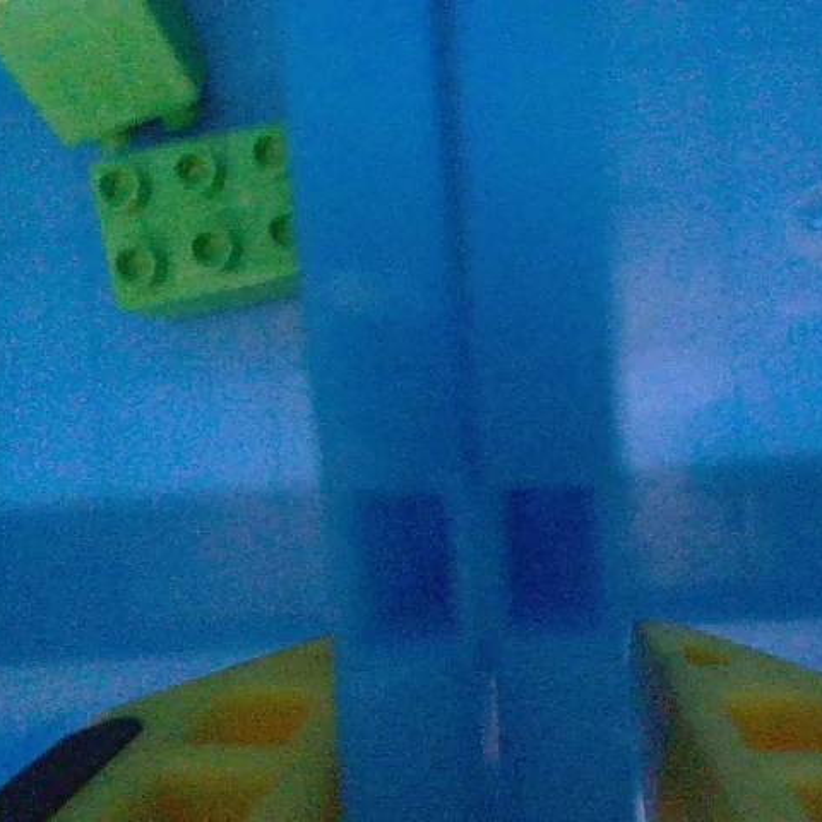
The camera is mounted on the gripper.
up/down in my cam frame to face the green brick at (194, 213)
Up.

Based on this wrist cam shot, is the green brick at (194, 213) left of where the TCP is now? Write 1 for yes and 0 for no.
1

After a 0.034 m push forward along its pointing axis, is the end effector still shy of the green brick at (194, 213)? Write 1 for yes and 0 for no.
1

